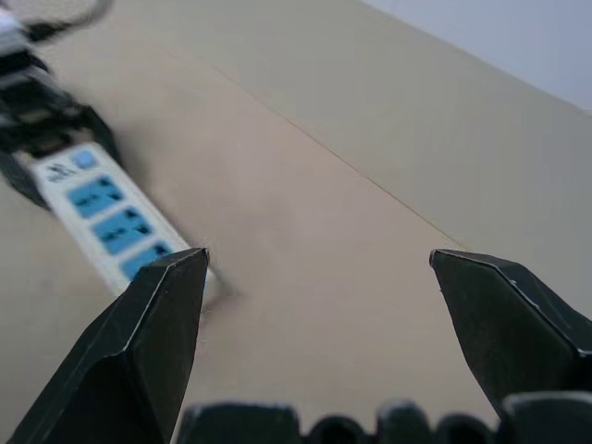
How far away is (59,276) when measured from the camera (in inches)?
10.50

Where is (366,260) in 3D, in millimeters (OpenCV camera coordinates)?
(66, 34, 320)

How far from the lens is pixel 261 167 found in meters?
0.371

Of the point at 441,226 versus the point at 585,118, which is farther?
the point at 585,118

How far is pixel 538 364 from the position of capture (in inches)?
2.51

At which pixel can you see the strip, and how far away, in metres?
(106, 217), 0.266 metres

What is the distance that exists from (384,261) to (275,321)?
0.372 ft

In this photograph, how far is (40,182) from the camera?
276mm

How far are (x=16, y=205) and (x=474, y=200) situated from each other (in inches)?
17.00

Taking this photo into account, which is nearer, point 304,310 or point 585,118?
point 304,310

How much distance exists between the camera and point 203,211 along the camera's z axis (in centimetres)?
32.5

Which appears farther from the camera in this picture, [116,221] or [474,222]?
[474,222]

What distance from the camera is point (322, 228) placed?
1.097 feet

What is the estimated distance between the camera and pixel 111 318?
0.064 metres

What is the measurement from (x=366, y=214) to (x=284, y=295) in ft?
0.402

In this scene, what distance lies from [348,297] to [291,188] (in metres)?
0.123

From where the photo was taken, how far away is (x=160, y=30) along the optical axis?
512mm

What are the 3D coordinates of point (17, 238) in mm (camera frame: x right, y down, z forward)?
(-212, 13, 279)
